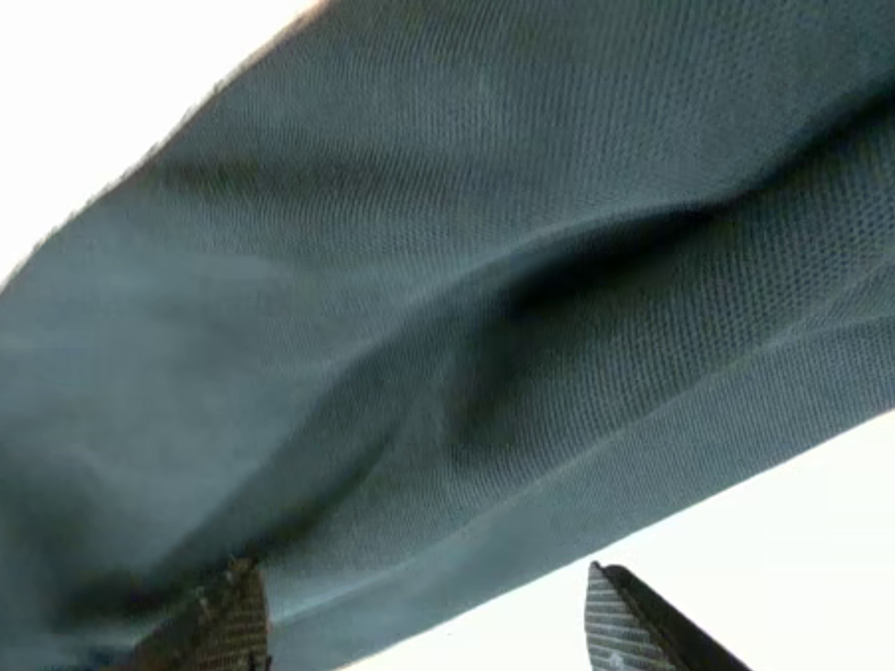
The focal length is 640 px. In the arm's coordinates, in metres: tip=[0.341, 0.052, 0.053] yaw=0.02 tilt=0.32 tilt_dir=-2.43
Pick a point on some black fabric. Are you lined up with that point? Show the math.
Black fabric: at (397, 386)
Spot straight below the gripper: (512, 347)
Error right in the image ≈ -0.023 m
Error up in the image ≈ -0.007 m
Image right, in the arm's axes = (cos(yaw), sin(yaw)) = (cos(0.02), sin(0.02)) = (1.000, 0.020)
Image up, in the arm's axes = (-sin(yaw), cos(yaw)) = (-0.020, 1.000)
Move = error right × image right + error up × image up = -0.023 × (1.000, 0.020) + (-0.007) × (-0.020, 1.000) = (-0.023, -0.007) m
Target = tip + move = (0.341, 0.052) + (-0.023, -0.007) = (0.318, 0.045) m
Length of the move = √((-0.023)² + (-0.007)²) = 0.024 m
Lined up (within 0.02 m)? 0.024 ≥ 0.02, so no
